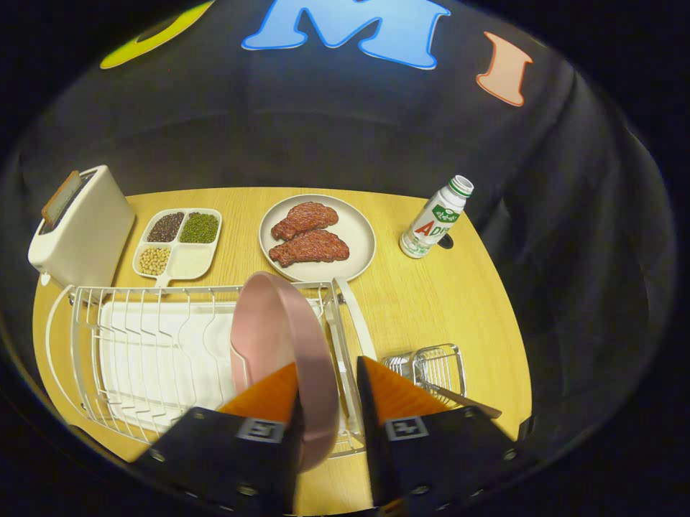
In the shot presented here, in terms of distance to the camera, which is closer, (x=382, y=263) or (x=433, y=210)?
(x=433, y=210)

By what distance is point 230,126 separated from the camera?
0.33m

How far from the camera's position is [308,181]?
49.4 cm

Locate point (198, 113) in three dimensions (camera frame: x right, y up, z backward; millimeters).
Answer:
(-255, 304, -278)

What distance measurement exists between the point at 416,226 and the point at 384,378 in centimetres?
32.6

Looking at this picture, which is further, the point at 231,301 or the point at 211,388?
the point at 231,301

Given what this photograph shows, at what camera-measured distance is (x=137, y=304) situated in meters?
0.24

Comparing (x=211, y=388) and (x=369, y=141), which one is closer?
(x=211, y=388)

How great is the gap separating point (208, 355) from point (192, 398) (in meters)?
0.08

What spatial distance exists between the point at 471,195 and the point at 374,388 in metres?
0.72

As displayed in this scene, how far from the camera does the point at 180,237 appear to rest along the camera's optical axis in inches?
12.87

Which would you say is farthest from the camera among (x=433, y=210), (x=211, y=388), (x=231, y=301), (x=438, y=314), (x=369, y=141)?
(x=369, y=141)

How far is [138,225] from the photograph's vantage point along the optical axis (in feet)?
1.09

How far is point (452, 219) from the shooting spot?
0.34 m

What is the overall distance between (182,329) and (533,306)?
90.9 cm

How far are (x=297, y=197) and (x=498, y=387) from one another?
0.57 meters

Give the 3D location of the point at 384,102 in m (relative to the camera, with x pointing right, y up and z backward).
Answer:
(0.076, 0.335, -0.341)

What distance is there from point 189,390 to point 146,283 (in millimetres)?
202

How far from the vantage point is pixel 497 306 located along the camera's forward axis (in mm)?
422

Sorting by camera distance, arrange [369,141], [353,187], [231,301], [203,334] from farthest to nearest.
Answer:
[353,187] > [369,141] > [231,301] > [203,334]

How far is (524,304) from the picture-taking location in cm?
61.3

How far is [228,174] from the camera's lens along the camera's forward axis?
427mm

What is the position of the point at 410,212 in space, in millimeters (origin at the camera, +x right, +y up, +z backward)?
(151, 124, -523)
